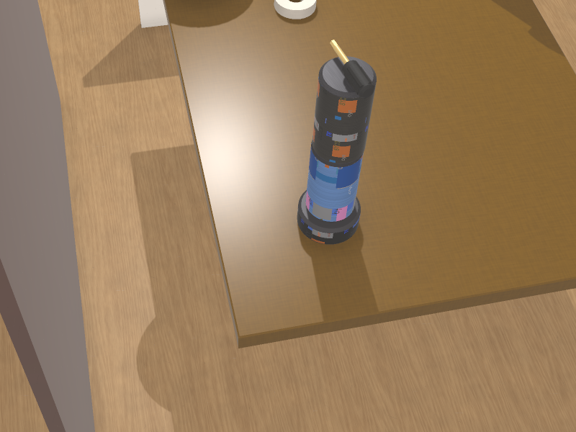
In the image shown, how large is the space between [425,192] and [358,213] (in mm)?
126

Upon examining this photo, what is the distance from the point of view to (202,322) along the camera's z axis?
184.3cm

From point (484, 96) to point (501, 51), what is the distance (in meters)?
0.112

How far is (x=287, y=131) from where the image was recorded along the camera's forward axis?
133.8 cm

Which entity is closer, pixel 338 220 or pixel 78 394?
pixel 338 220

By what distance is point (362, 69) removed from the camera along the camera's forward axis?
3.286 ft

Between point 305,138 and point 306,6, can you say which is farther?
point 306,6

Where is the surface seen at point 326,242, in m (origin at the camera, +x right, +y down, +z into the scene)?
(0.052, 0.035, 1.209)

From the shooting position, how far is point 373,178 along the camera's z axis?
1.290 m

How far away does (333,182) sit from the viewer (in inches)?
44.31

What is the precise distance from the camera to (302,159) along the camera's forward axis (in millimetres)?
1306

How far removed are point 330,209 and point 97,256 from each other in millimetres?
894

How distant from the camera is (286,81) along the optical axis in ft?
4.593

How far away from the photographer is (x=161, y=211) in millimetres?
2008

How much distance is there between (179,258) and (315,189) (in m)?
0.836

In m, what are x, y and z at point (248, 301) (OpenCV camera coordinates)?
(-0.050, 0.110, 1.159)

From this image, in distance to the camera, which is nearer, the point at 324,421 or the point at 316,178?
the point at 316,178
